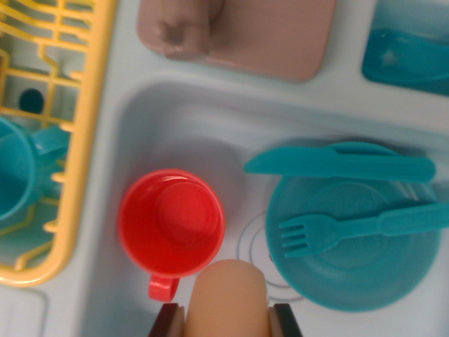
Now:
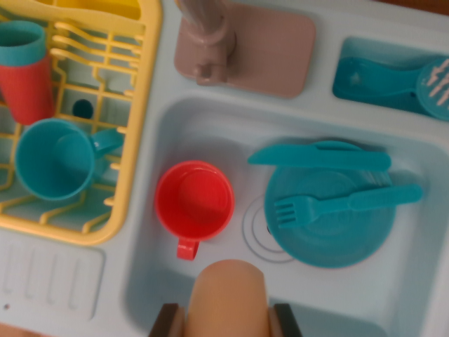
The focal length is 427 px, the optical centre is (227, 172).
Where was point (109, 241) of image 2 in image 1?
[52, 280]
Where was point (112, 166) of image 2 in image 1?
[55, 177]
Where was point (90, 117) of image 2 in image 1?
[39, 111]
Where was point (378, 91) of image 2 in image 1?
[421, 74]
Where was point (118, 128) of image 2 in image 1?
[63, 125]
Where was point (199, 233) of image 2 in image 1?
[179, 266]
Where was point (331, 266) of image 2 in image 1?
[355, 309]
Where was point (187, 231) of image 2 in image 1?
[163, 262]
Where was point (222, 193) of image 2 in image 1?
[211, 210]
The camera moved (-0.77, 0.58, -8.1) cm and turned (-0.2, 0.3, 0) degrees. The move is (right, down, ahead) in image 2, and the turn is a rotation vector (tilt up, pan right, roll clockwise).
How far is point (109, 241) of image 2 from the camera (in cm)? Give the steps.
Match in image 1: (52, 280)
Lens distortion: small
Without the rotation = (52, 280) rotated by (0.2, -0.3, 0) degrees = (50, 279)
Disparity in x = 50 - 109 = -59 px
Pixels from centre = 50 - 227 = -177 px
Depth = (focal length * move right - pixels from centre * move ahead) / disparity = (427 * (-0.77) - (-177) * (-8.1)) / (-59) = (-328.79 - 1433.7) / (-59) = -1762.49 / (-59) = 29.9 cm
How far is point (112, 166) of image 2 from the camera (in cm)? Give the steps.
Match in image 1: (55, 177)
Lens distortion: small
Without the rotation = (55, 177) rotated by (0.2, -0.3, 0) degrees = (52, 176)
Disparity in x = 52 - 112 = -60 px
Pixels from centre = 52 - 227 = -175 px
Depth = (focal length * move right - pixels from centre * move ahead) / disparity = (427 * (-0.77) - (-175) * (-8.1)) / (-60) = (-328.79 - 1417.5) / (-60) = -1746.29 / (-60) = 29.1 cm
